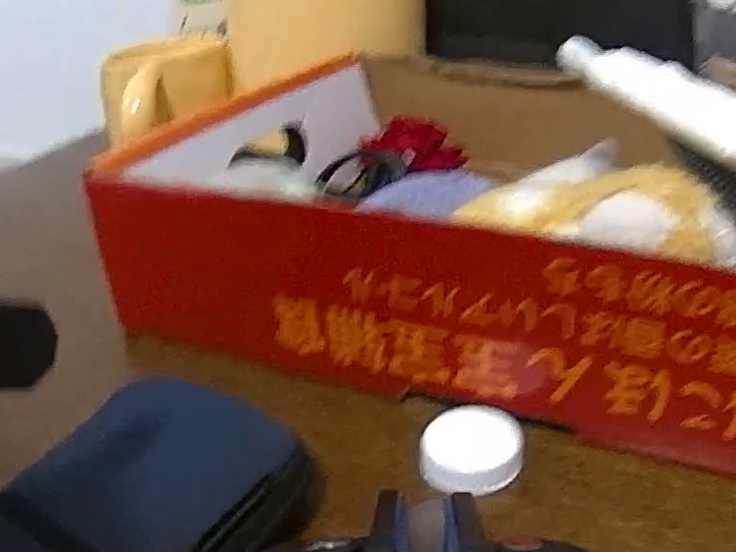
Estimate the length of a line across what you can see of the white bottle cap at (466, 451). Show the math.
Physical size ≈ 3.1 cm
Endpoints: (418, 451), (524, 451)
Size in pixels = 524 - 418 = 106 px
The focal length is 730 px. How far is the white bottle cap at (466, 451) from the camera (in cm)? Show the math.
Distance from the camera = focal length · physical size / size in pixels = 730 · 3.1 / 106 = 21.3 cm
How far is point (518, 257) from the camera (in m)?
0.196
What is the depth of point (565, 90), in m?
0.387
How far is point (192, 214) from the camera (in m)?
0.237
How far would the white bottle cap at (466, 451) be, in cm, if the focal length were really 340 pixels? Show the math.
Distance from the camera = focal length · physical size / size in pixels = 340 · 3.1 / 106 = 9.9 cm
